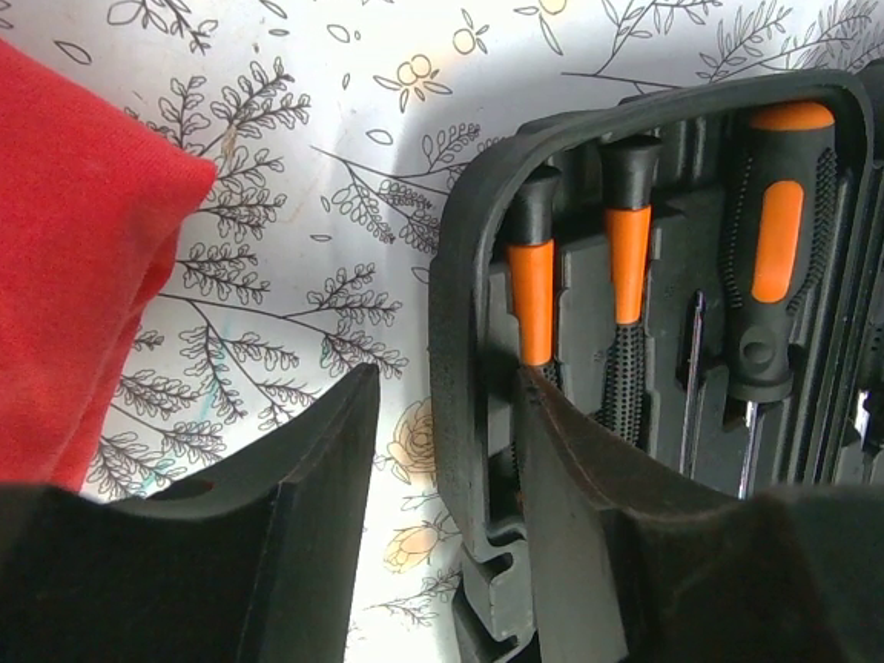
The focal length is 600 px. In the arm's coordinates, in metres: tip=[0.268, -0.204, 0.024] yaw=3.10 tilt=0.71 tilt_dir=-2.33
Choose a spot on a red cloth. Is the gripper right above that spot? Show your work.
Red cloth: at (77, 195)
Going straight down, the gripper lands at: (443, 377)
Gap right in the image ≈ -0.069 m
Gap up in the image ≈ 0.053 m
Image right, in the arm's axes = (cos(yaw), sin(yaw)) = (cos(3.10), sin(3.10)) = (-0.999, 0.042)
Image up, in the arm's axes = (-sin(yaw), cos(yaw)) = (-0.042, -0.999)
Move = gap right × image right + gap up × image up = -0.069 × (-0.999, 0.042) + 0.053 × (-0.042, -0.999) = (0.067, -0.056) m
New position = tip + move = (0.268, -0.204) + (0.067, -0.056) = (0.335, -0.260) m
Distance to move = √(0.067² + (-0.056)²) = 0.087 m
Lined up (within 0.02 m)? 0.087 ≥ 0.02, so no
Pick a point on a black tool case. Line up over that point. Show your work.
Black tool case: at (872, 318)
Going straight down, the gripper lands at: (443, 377)
Gap right in the image ≈ 0.175 m
Gap up in the image ≈ -0.013 m (as if seen from straight overhead; perspective puts the point's pixel above the landing spot)
Image right, in the arm's axes = (cos(yaw), sin(yaw)) = (cos(3.10), sin(3.10)) = (-0.999, 0.042)
Image up, in the arm's axes = (-sin(yaw), cos(yaw)) = (-0.042, -0.999)
Move = gap right × image right + gap up × image up = 0.175 × (-0.999, 0.042) + (-0.013) × (-0.042, -0.999) = (-0.174, 0.020) m
New position = tip + move = (0.268, -0.204) + (-0.174, 0.020) = (0.094, -0.184) m
Distance to move = √((-0.174)² + 0.020²) = 0.175 m
Lined up to begin with (within 0.02 m)? 0.175 ≥ 0.02, so no
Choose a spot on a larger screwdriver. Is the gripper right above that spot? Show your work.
Larger screwdriver: at (783, 195)
Going straight down, the gripper lands at: (443, 377)
Gap right in the image ≈ 0.099 m
Gap up in the image ≈ 0.040 m
Image right, in the arm's axes = (cos(yaw), sin(yaw)) = (cos(3.10), sin(3.10)) = (-0.999, 0.042)
Image up, in the arm's axes = (-sin(yaw), cos(yaw)) = (-0.042, -0.999)
Move = gap right × image right + gap up × image up = 0.099 × (-0.999, 0.042) + 0.040 × (-0.042, -0.999) = (-0.101, -0.036) m
New position = tip + move = (0.268, -0.204) + (-0.101, -0.036) = (0.167, -0.240) m
Distance to move = √((-0.101)² + (-0.036)²) = 0.107 m
Lined up (within 0.02 m)? 0.107 ≥ 0.02, so no
